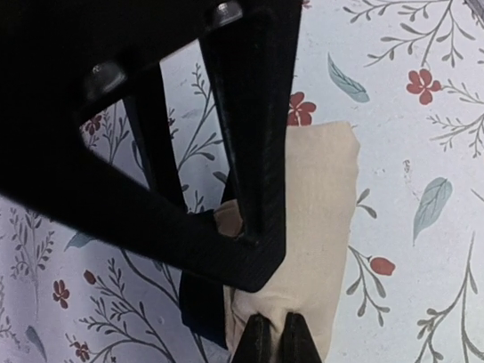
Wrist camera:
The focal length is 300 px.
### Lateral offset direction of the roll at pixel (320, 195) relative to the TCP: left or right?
Right

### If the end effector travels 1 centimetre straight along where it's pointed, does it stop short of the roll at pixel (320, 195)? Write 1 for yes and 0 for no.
1

